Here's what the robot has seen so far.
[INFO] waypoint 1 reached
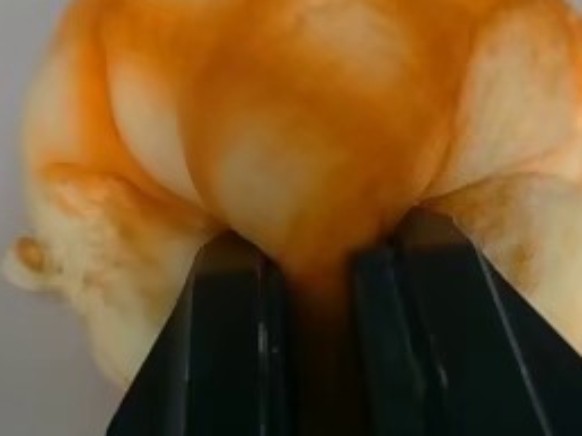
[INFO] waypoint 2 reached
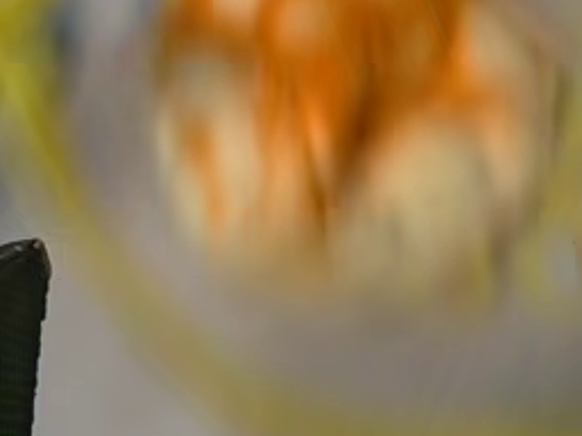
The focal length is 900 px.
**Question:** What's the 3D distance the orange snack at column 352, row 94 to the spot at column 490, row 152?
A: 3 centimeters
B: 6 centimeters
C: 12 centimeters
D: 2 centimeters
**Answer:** A

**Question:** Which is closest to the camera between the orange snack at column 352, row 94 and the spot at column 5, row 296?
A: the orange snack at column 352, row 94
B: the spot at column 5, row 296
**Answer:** B

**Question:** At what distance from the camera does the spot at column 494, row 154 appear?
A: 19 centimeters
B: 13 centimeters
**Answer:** A

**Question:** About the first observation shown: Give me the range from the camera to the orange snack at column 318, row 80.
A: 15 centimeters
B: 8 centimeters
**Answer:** B

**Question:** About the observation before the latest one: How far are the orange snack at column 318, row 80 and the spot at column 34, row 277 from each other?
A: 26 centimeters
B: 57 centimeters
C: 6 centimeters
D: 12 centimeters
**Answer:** C

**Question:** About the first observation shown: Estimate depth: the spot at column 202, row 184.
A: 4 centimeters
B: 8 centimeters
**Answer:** B

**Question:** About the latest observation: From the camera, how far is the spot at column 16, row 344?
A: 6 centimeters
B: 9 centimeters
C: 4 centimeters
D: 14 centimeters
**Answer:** B

